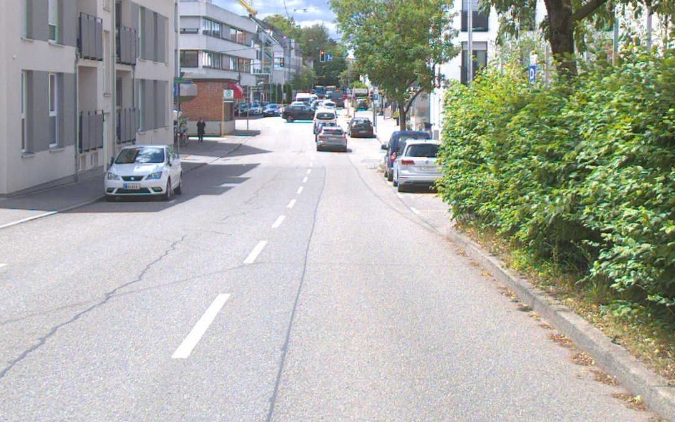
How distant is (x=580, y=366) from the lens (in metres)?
7.08

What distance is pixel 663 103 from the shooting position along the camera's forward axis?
654cm

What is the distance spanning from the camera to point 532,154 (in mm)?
10286

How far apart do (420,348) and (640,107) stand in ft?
7.85

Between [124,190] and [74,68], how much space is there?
21.2 ft

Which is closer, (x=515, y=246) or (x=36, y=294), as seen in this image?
(x=36, y=294)

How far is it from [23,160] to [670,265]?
22.1 meters

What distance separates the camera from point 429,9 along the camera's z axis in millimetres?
44229

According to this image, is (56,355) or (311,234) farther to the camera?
(311,234)

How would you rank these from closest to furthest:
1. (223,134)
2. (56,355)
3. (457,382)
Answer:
(457,382) → (56,355) → (223,134)

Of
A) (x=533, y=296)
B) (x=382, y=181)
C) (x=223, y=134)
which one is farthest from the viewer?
(x=223, y=134)

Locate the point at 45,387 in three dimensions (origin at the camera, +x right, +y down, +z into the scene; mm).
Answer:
(-1790, 1029, 6307)

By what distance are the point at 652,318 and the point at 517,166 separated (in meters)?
3.20

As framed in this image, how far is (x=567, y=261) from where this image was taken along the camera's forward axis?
423 inches

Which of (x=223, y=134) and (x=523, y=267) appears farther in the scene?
(x=223, y=134)

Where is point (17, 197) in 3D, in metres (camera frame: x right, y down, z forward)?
(-7.83, -0.31, 24.85)

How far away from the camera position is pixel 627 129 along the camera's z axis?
6.84 m

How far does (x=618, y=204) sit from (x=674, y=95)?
1593mm

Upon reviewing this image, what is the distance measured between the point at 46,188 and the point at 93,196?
84.5 inches

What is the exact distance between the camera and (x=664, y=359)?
6460 mm

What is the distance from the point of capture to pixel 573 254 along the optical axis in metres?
10.6

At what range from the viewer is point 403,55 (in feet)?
139

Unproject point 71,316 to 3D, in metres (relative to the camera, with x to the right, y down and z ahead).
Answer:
(-2.30, 0.86, 8.83)
